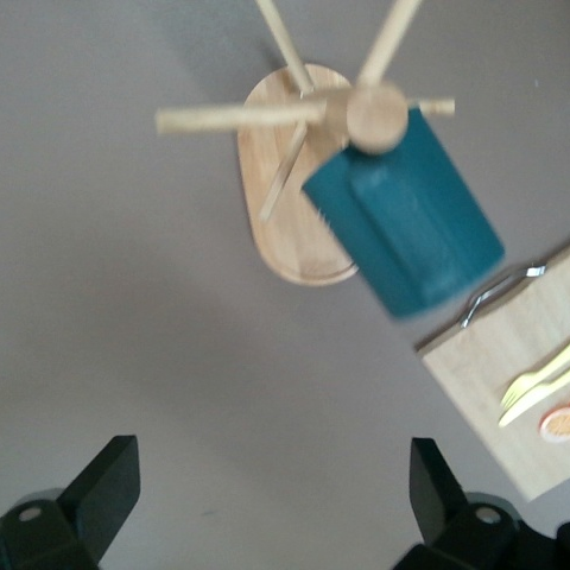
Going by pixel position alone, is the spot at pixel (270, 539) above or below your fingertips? In the picture, the spot at pixel (270, 539) is below the fingertips.
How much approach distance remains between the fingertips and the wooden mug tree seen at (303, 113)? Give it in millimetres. Roughly 67 millimetres ahead of the tips.
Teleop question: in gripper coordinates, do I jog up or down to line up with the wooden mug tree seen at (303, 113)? Shift up.
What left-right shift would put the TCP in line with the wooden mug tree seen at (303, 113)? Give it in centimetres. 1.0 centimetres right, more or less.
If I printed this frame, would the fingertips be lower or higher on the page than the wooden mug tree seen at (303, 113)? In the frame, the fingertips appear lower than the wooden mug tree seen at (303, 113).
